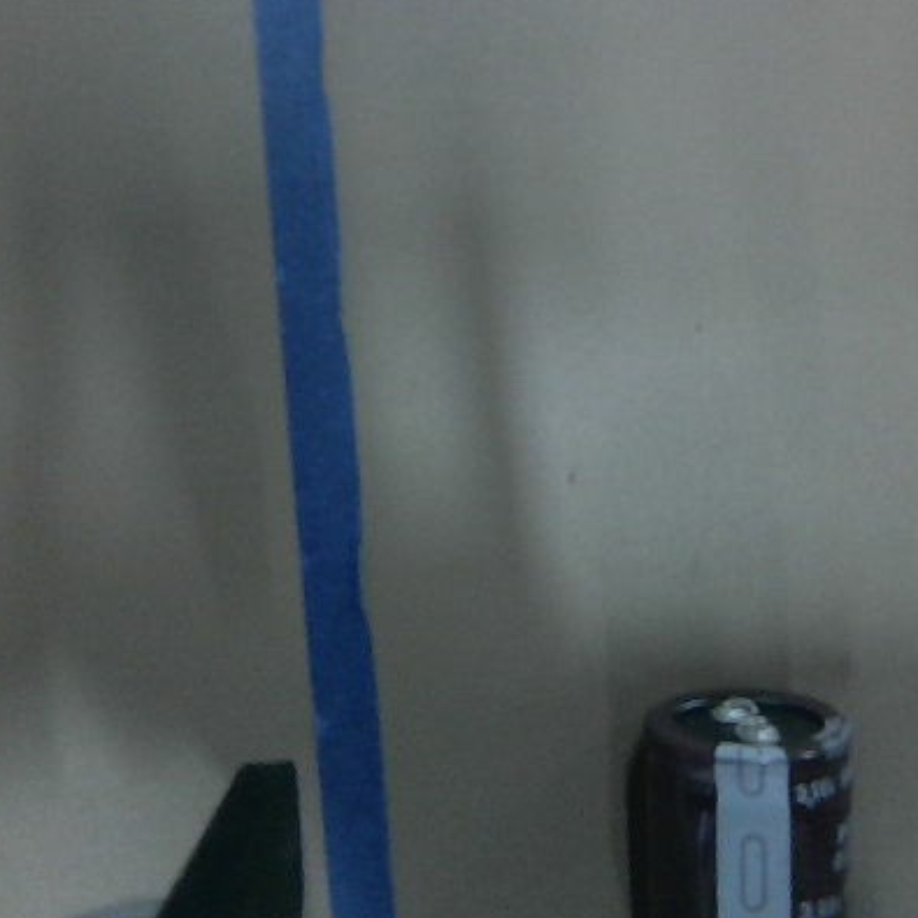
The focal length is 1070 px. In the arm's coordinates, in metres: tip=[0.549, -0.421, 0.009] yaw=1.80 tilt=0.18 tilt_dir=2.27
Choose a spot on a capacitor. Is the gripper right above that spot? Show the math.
Capacitor: at (742, 775)
Spot straight below the gripper: (597, 751)
Gap right in the picture ≈ 0.014 m
Gap up in the picture ≈ 0.006 m (as if seen from straight overhead; perspective puts the point's pixel below the landing spot)
Picture right, in the arm's axes = (cos(yaw), sin(yaw)) = (cos(1.80), sin(1.80)) = (-0.227, 0.974)
Picture up, in the arm's axes = (-sin(yaw), cos(yaw)) = (-0.974, -0.227)
Move = gap right × picture right + gap up × picture up = 0.014 × (-0.227, 0.974) + 0.006 × (-0.974, -0.227) = (-0.009, 0.012) m
Goal = tip + move = (0.549, -0.421) + (-0.009, 0.012) = (0.540, -0.409) m
Length of the move = √((-0.009)² + 0.012²) = 0.015 m
Lined up (within 0.02 m)? 0.015 < 0.02, so yes
